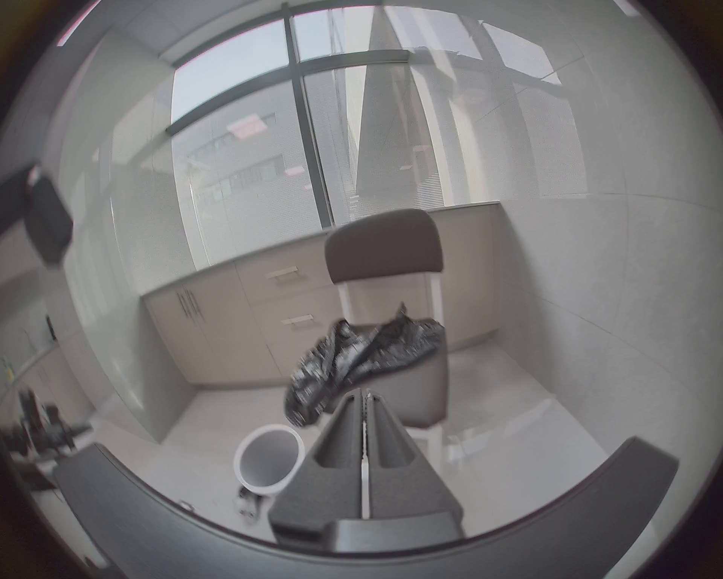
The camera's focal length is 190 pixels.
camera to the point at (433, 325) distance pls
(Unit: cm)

That's 49.7 cm.

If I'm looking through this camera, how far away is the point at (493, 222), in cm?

Depth: 77.7 cm.

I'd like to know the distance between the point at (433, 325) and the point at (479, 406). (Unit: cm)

About 53.7 cm.

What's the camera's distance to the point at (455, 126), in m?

Close to 0.821 m.

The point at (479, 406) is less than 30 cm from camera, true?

Nope.

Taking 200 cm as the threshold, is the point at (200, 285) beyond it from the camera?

Nope.

